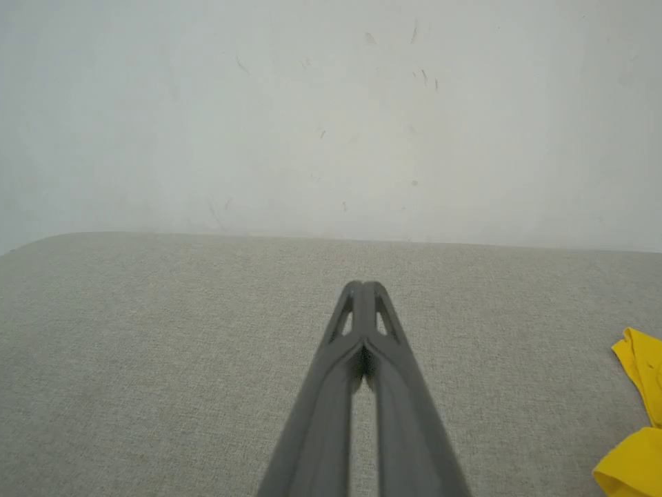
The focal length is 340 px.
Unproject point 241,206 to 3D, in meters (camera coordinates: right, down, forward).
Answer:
(-0.172, -0.081, 0.676)

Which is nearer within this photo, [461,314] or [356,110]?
[461,314]

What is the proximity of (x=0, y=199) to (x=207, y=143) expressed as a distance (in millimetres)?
570

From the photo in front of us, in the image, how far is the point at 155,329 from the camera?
13.15 inches

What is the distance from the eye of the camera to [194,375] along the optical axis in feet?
0.926

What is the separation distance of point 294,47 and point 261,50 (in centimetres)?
5.0

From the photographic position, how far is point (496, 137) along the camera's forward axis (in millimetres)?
500

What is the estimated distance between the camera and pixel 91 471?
0.229 m

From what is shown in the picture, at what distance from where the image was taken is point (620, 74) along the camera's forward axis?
41.3cm

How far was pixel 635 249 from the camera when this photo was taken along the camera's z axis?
538mm

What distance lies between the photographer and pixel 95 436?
24.7 centimetres

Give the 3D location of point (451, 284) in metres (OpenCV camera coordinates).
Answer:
(0.132, 0.040, 0.362)

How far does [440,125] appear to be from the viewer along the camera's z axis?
0.511m

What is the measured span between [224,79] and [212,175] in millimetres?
175

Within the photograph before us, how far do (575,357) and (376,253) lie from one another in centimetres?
24.4

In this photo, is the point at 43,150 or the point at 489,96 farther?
the point at 43,150

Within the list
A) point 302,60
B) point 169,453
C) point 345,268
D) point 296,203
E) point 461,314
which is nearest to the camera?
point 169,453

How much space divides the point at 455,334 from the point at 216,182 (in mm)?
529

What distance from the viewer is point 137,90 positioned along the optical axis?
1.956ft

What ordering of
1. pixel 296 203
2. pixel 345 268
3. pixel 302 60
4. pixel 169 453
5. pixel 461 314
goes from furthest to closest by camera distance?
pixel 296 203 → pixel 302 60 → pixel 345 268 → pixel 461 314 → pixel 169 453

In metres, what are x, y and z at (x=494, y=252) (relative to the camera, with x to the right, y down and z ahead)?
(0.212, 0.006, 0.424)

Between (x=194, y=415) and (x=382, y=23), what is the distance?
502mm

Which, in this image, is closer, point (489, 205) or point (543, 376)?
point (543, 376)
